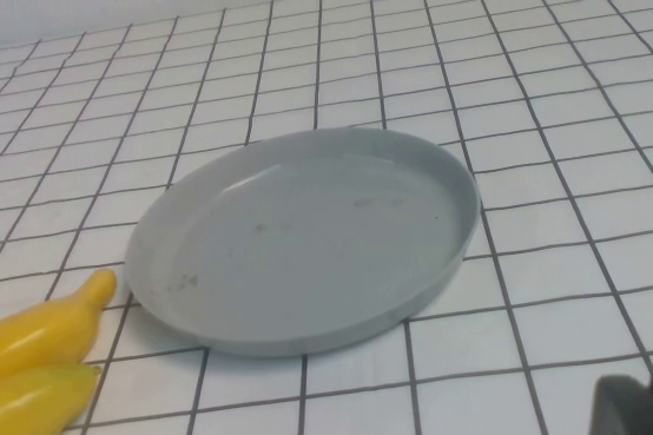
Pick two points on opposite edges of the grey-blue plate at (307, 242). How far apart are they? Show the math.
Actual size ≈ 18.7 cm
Edges: (126, 285), (480, 203)
Size in the image = √((480 − 126)² + (285 − 203)²) = 363 px
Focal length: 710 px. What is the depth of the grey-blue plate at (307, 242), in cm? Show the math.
Distance = focal length × actual size ÷ size in the image = 710 × 18.7 ÷ 363 = 36.6 cm
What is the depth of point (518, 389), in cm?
29.9
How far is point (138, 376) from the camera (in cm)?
33.8
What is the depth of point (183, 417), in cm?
31.4
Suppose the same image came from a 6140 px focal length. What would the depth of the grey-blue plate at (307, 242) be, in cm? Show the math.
Distance = focal length × actual size ÷ size in the image = 6140 × 18.7 ÷ 363 = 316.3 cm
